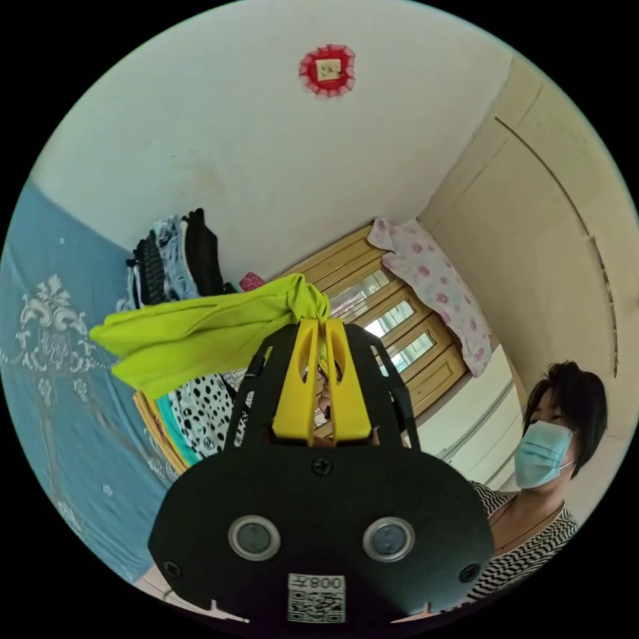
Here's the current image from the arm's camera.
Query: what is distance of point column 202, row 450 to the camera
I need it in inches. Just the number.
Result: 15.5
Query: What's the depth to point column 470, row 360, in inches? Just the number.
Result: 66.9
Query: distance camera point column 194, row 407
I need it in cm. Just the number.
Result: 45.5
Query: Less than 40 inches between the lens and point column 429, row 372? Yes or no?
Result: no
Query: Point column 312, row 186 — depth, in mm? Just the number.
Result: 1077
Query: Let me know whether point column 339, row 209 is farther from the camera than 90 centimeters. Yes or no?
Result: yes
